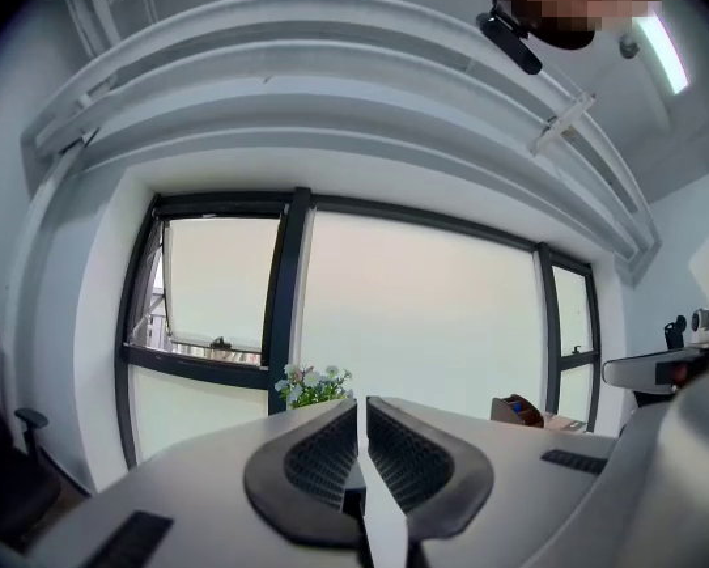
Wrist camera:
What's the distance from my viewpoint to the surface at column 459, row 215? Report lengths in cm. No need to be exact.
around 105 centimetres
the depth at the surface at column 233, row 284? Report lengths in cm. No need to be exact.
around 92 centimetres
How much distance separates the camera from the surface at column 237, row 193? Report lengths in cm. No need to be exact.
around 94 centimetres
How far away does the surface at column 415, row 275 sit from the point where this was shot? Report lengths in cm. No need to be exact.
around 99 centimetres
